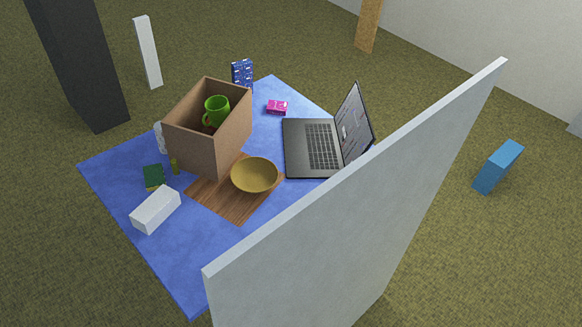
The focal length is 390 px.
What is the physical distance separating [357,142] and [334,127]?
23.9 centimetres

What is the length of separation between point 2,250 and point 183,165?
151.7 cm

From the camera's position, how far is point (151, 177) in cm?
138.2

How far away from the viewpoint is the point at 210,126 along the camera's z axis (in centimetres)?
149.2

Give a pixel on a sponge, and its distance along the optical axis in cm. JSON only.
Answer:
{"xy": [153, 176], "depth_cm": 138.4}

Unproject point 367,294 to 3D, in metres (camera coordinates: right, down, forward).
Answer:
(0.354, 0.605, 1.783)

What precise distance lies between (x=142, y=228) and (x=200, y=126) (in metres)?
0.503

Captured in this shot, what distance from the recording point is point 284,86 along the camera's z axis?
6.069ft

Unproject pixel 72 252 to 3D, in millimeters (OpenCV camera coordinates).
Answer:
(-1239, 506, 2199)

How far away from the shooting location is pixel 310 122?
1.662 metres

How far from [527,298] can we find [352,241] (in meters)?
1.722

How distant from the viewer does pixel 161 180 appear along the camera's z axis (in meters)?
1.374

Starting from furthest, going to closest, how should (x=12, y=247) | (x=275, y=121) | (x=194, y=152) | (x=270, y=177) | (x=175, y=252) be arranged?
(x=12, y=247) > (x=275, y=121) > (x=270, y=177) > (x=194, y=152) > (x=175, y=252)

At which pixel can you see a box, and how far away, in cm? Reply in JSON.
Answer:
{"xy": [242, 73], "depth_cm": 168.4}

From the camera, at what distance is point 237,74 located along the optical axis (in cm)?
167.4

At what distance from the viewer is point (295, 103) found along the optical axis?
5.795 feet

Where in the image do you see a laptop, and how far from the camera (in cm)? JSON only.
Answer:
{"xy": [327, 139], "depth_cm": 159.5}

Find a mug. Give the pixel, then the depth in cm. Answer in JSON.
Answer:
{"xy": [218, 114], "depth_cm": 139.7}

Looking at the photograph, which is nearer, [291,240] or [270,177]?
[291,240]

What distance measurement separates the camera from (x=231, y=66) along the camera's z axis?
5.464ft

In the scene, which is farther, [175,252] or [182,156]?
[182,156]
